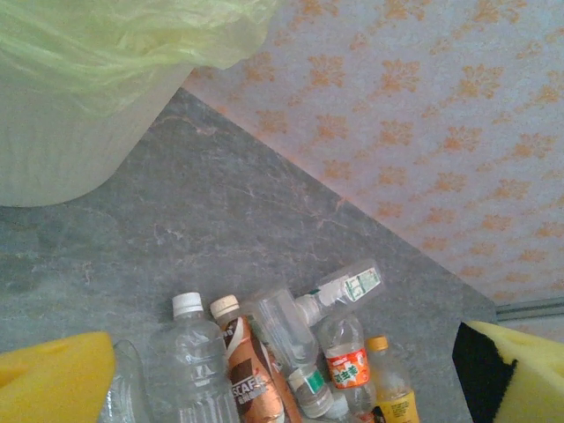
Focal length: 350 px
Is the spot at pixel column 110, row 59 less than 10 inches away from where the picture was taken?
Yes

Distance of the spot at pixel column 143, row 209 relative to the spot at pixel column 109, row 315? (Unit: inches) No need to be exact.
5

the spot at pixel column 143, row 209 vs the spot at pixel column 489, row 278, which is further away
spot at pixel column 489, row 278

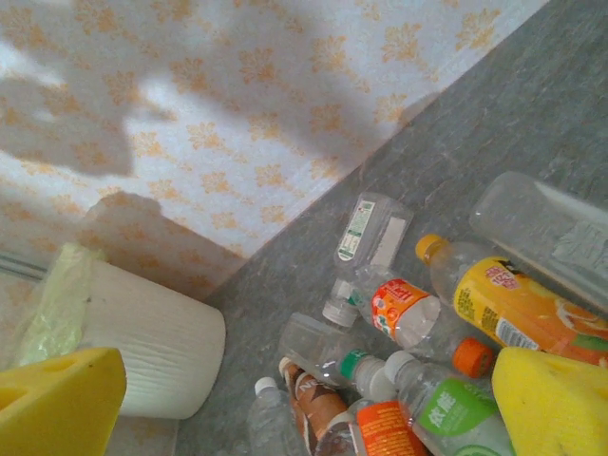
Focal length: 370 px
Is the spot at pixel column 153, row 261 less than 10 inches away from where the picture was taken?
No

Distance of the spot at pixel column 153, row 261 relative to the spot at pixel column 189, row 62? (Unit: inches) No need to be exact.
18

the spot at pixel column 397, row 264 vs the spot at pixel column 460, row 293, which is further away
spot at pixel column 397, row 264

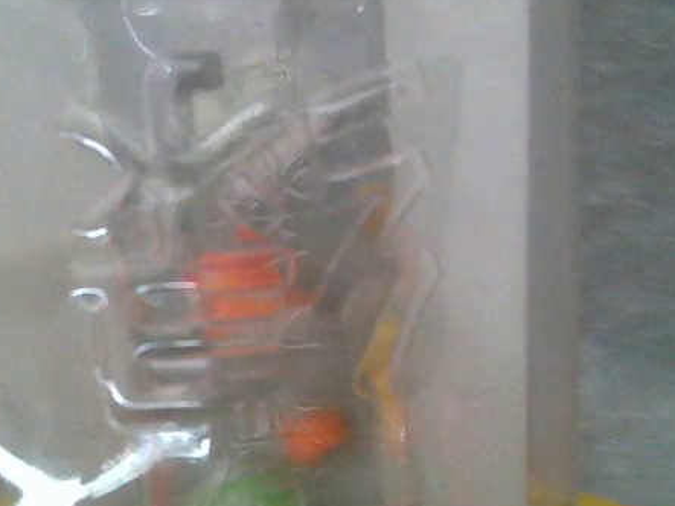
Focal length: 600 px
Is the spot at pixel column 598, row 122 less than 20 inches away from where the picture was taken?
Yes

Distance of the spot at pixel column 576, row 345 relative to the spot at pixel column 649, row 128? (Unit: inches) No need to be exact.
5

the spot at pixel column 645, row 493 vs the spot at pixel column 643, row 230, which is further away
spot at pixel column 643, row 230

